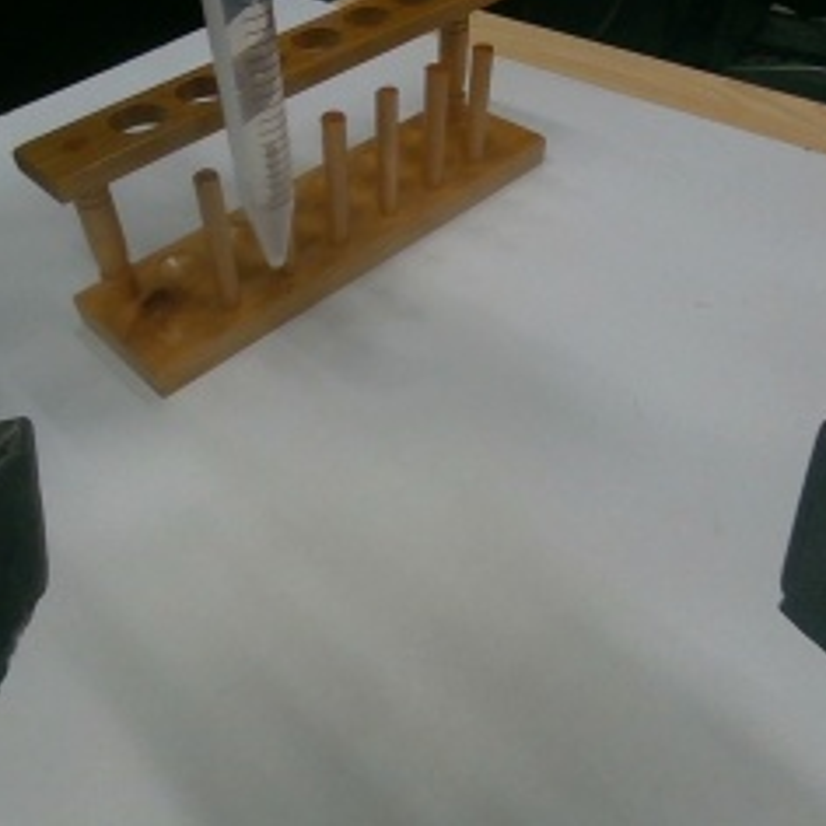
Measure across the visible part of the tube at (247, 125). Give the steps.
Actual span ≈ 1.5 cm
Edge pixels: (227, 129), (285, 120)
Span in the image = √((285 - 227)² + (129 - 120)²) = 59 px
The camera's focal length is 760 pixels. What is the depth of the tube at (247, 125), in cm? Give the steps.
Depth = focal length · actual span / span in the image = 760 · 1.5 / 59 = 19.3 cm
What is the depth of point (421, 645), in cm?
22.5
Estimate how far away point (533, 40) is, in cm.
54.9
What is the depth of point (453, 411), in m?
0.287
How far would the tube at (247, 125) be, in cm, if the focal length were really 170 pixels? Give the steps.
Depth = focal length · actual span / span in the image = 170 · 1.5 / 59 = 4.3 cm
